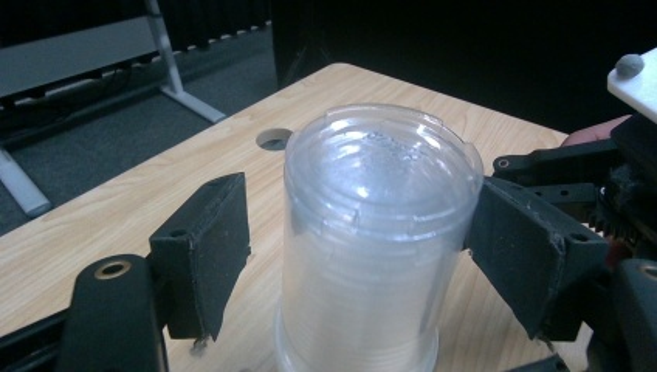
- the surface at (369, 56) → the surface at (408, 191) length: 117.7 centimeters
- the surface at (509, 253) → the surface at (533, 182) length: 10.5 centimeters
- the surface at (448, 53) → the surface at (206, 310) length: 105.1 centimeters
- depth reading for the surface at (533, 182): 16.7 centimeters
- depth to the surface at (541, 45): 80.1 centimeters
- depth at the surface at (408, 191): 8.4 centimeters
